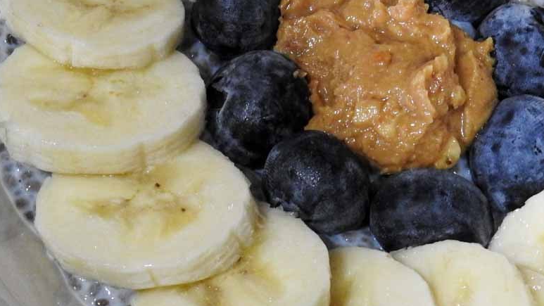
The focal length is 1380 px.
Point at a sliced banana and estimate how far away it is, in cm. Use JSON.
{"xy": [150, 220], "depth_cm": 19.5}
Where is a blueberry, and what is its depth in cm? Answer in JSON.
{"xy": [526, 152], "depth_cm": 20.7}
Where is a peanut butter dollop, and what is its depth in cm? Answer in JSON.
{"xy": [386, 67], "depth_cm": 21.5}
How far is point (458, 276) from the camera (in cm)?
19.6
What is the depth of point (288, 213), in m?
0.202
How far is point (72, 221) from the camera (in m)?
0.196
